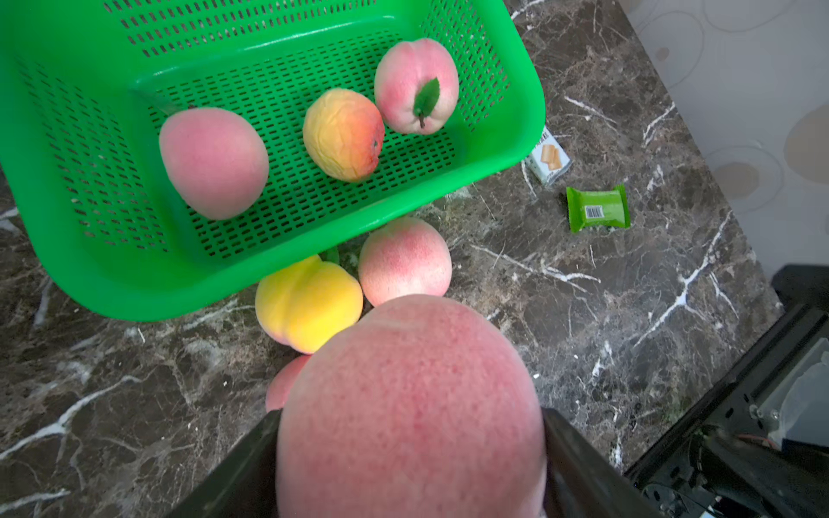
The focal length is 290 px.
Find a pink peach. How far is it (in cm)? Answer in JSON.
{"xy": [404, 254], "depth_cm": 23.4}
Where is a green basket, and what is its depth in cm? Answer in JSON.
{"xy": [145, 261], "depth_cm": 21.1}
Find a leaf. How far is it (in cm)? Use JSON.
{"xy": [427, 98], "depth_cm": 25.9}
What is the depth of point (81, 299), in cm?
16.7
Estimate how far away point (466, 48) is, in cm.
29.8
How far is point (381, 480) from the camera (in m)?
0.063
